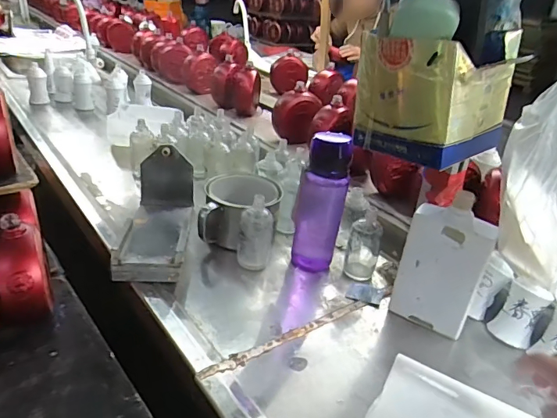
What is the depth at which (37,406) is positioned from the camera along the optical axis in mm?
530

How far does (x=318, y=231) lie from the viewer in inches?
28.40

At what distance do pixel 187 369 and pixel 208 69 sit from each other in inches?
49.23

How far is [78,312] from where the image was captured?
0.66 m

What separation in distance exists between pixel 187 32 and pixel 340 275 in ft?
5.86

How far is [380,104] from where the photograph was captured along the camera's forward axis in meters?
0.51

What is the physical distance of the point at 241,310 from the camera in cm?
66.2

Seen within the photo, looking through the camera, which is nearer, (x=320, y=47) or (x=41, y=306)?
(x=41, y=306)

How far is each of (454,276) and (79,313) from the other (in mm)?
534

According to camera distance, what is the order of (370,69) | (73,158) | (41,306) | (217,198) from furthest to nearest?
(73,158), (217,198), (41,306), (370,69)

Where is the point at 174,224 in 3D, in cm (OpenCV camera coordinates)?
(-17.9, 2.7, 77.0)

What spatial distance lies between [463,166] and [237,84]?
0.89 metres

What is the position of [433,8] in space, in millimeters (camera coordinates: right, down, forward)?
(148, -192, 427)

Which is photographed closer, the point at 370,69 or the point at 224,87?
the point at 370,69

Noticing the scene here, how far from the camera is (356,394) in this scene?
1.779 feet

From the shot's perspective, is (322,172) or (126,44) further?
(126,44)

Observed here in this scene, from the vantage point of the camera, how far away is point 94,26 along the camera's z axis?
2.13 metres

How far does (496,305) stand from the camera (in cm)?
68.9

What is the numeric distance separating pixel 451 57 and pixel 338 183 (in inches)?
10.69

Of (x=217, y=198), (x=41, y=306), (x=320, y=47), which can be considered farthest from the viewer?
(x=320, y=47)

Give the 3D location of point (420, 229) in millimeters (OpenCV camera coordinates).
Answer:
(193, 27, 607)

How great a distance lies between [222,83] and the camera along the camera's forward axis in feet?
4.55

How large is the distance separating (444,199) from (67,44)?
234.3 centimetres
